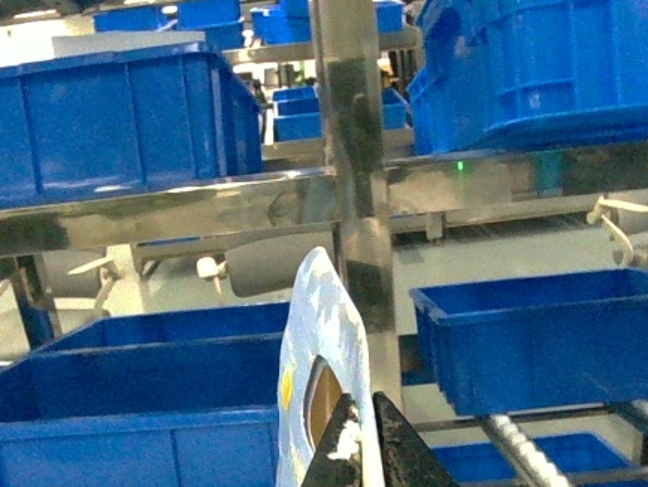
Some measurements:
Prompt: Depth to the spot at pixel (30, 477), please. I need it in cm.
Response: Roughly 59.9 cm.

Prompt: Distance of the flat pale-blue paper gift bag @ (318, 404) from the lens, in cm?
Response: Roughly 14.5 cm.

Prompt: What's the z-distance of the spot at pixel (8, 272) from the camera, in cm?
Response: Roughly 117.2 cm.

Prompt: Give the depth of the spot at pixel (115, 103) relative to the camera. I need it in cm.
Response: Roughly 72.5 cm.

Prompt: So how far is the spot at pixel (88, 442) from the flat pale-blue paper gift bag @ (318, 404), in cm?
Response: Roughly 53.2 cm.

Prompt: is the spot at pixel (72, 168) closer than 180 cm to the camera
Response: Yes.

